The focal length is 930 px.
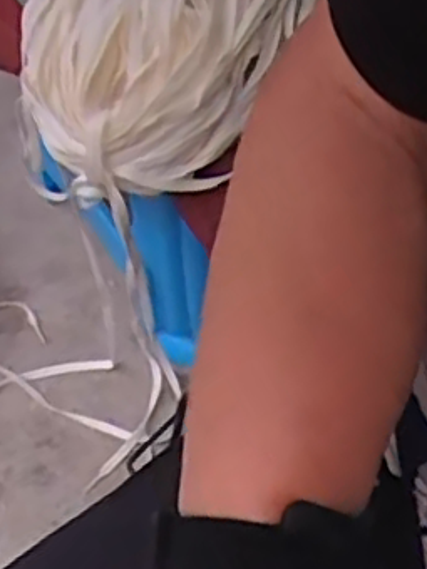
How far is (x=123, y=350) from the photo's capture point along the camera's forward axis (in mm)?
909

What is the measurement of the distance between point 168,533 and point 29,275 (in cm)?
70.1

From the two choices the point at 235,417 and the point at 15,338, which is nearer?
the point at 235,417

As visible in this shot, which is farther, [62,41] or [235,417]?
[62,41]

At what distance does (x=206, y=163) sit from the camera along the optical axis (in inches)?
25.20

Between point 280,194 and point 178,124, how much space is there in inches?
13.46

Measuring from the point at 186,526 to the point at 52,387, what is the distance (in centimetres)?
61.8

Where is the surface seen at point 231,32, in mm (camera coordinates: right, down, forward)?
(12, -166, 616)

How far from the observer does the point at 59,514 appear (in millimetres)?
824

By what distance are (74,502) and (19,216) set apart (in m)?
0.344

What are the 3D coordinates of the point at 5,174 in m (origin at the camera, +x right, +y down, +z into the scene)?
(-0.235, -0.125, 1.077)

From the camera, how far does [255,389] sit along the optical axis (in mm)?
276

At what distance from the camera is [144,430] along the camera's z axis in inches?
33.06

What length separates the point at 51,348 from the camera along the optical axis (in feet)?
2.976

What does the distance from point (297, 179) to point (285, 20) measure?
0.387 m

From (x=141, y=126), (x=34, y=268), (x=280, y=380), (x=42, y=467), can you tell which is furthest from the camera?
(x=34, y=268)

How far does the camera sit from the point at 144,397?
2.836 ft

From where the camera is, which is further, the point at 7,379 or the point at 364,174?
the point at 7,379

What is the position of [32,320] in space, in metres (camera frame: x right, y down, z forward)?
(-0.177, 0.035, 0.925)

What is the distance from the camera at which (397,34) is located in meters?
0.276

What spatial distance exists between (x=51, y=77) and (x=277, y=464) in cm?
44.3

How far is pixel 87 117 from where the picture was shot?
1.983 ft

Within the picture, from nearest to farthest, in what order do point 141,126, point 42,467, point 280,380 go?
1. point 280,380
2. point 141,126
3. point 42,467
